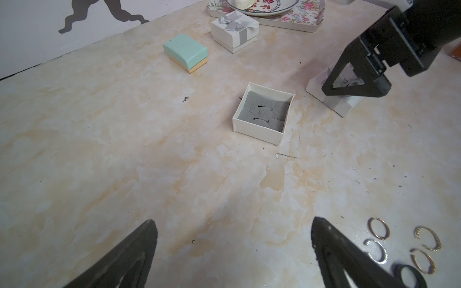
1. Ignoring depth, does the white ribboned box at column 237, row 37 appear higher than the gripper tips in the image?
yes
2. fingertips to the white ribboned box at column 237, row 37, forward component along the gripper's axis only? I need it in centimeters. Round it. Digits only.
32
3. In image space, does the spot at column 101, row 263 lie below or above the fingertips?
below
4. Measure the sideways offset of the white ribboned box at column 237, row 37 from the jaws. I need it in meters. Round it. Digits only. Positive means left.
-0.01
